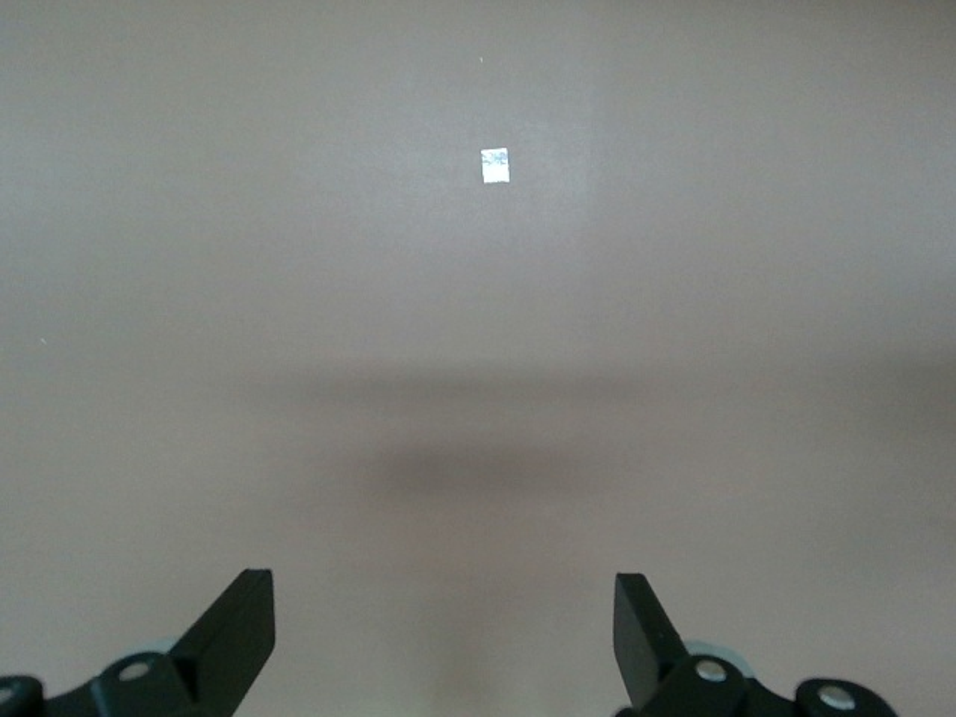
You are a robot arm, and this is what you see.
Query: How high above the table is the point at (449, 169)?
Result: roughly 0.000 meters
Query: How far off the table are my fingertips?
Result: roughly 0.413 meters
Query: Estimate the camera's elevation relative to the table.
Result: roughly 0.563 meters
